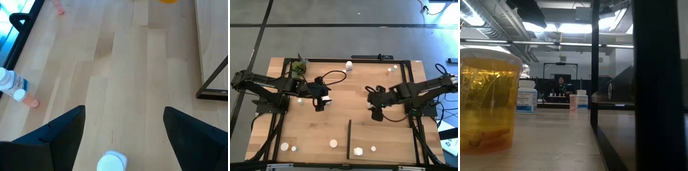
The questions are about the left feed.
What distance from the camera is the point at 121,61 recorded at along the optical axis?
0.401m

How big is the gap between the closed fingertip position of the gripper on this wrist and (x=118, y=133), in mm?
226

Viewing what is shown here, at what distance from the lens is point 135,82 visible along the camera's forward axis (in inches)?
14.47

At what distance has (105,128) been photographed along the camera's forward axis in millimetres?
330

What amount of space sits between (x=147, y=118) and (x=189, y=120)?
251 mm

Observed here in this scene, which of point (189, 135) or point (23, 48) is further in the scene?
point (23, 48)

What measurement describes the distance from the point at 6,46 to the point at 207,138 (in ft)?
1.954

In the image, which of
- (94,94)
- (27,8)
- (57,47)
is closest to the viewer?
(94,94)

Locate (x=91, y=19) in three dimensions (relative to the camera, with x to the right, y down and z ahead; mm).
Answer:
(-71, -210, 489)

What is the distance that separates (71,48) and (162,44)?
9.94 inches

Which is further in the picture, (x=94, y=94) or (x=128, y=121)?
(x=94, y=94)

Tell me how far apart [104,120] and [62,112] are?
0.344ft

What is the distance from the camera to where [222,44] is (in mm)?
327

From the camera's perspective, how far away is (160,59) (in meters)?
0.385

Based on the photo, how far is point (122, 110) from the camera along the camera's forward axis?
34.2 cm

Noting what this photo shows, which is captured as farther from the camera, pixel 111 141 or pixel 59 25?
pixel 59 25

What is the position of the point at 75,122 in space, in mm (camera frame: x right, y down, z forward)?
(-21, 21, 85)

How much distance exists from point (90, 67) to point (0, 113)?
25.8 cm

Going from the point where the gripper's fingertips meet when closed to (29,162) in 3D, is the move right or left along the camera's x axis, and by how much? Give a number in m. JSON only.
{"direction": "left", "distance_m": 0.034}

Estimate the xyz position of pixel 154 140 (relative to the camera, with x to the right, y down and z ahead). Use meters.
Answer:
(0.080, 0.110, 0.305)

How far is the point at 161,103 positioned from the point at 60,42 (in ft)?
1.120

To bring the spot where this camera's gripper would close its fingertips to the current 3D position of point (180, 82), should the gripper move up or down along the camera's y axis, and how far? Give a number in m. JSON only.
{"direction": "up", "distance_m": 0.026}

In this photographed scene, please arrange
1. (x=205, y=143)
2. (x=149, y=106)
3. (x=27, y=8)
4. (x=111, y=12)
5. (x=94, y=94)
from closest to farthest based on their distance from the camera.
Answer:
1. (x=205, y=143)
2. (x=149, y=106)
3. (x=94, y=94)
4. (x=111, y=12)
5. (x=27, y=8)

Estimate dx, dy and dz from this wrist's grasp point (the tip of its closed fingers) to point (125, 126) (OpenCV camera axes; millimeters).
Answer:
(15, 67, 216)

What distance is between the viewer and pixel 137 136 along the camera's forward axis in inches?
12.32

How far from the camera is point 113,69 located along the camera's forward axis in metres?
0.394

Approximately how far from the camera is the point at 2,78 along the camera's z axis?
0.327m
